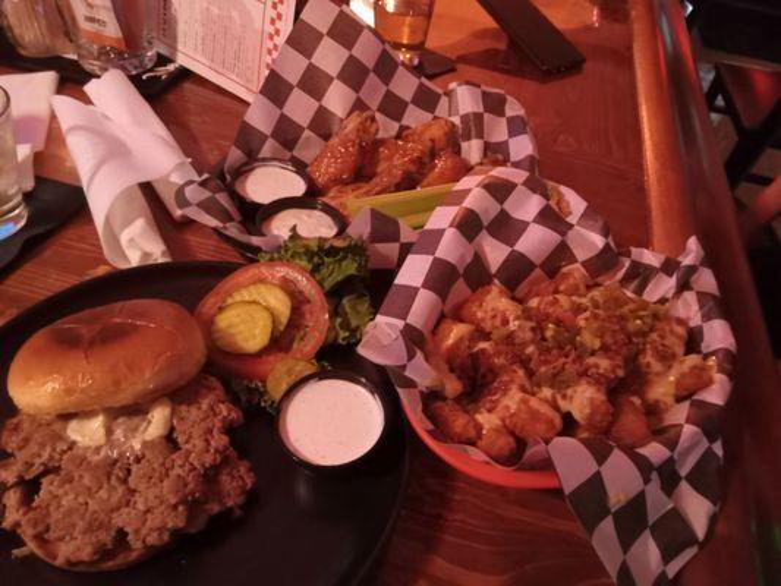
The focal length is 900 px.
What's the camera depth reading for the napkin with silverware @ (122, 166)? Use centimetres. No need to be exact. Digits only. 63
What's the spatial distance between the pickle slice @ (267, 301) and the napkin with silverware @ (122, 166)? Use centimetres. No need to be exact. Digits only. 16
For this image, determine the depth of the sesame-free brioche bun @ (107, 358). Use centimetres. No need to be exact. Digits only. 48
